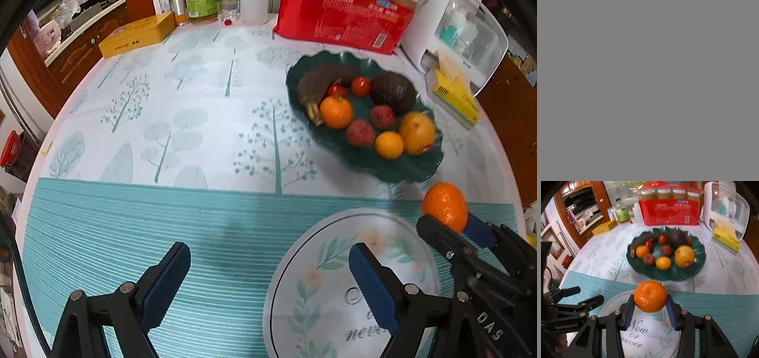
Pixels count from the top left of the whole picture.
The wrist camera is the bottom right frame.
The real-world width of the small orange @ column 663, row 263 is close to 0.037 m.
The real-world width of the mandarin @ column 650, row 296 is close to 0.043 m.
From the camera's viewpoint, the farther of the dark avocado @ column 675, row 239 and the counter @ column 717, row 303 is the dark avocado.
Between the mandarin @ column 650, row 296 and the sticker @ column 687, row 263, the one more in the foreground is the mandarin.
The nearer to the camera, of the small orange @ column 663, row 263 and the browned banana @ column 644, row 239, is the small orange.
